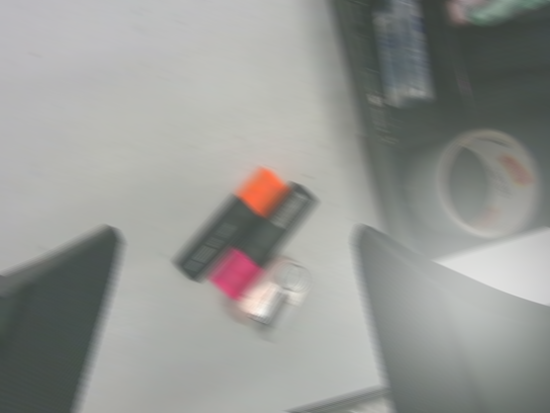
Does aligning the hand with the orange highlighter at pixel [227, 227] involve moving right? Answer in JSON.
{"estimate": false}
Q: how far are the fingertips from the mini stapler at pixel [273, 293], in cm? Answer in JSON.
{"estimate_cm": 16.2}
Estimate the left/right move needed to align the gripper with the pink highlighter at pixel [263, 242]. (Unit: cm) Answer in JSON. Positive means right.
{"right_cm": 1.6}
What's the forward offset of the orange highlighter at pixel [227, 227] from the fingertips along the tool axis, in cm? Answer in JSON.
{"estimate_cm": 10.2}
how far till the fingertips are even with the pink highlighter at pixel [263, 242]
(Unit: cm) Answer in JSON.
{"estimate_cm": 9.4}
